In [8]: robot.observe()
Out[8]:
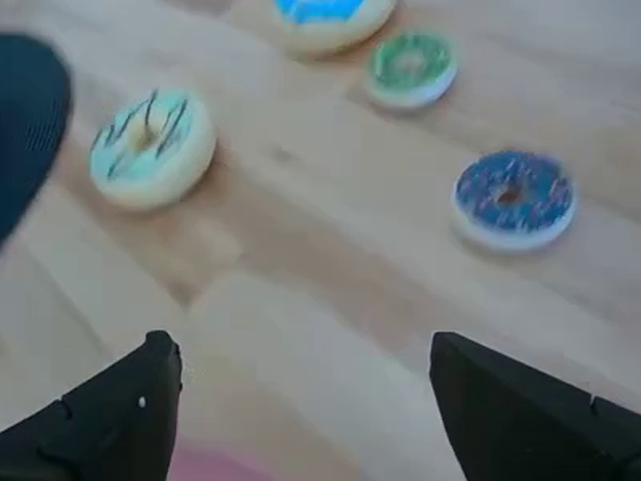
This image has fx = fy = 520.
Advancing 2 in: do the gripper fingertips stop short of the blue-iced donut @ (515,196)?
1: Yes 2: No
1: Yes

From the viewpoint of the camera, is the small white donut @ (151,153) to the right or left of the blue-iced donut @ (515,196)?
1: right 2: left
2: left

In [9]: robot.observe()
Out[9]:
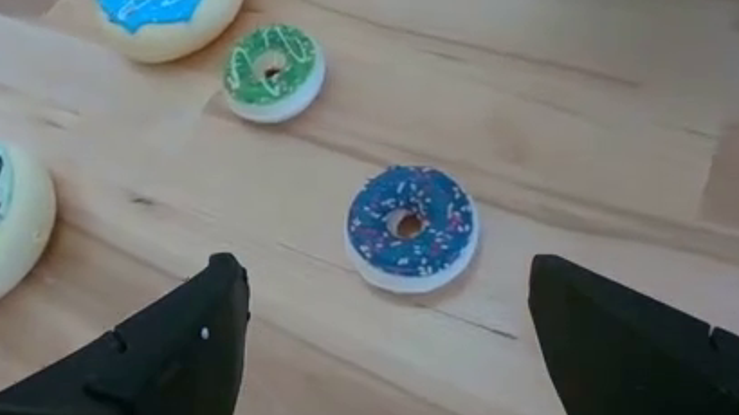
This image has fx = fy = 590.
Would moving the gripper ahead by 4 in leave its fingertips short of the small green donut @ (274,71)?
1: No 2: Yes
2: Yes

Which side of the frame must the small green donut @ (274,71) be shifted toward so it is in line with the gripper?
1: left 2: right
2: right

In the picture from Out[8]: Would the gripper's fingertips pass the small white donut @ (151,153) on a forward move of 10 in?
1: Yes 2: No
1: Yes

